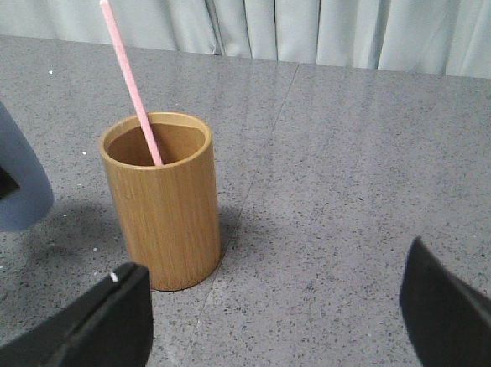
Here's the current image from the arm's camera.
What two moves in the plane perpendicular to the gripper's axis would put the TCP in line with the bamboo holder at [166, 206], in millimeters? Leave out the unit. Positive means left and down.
[76, 55]
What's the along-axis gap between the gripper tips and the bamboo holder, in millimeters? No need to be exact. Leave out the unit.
175
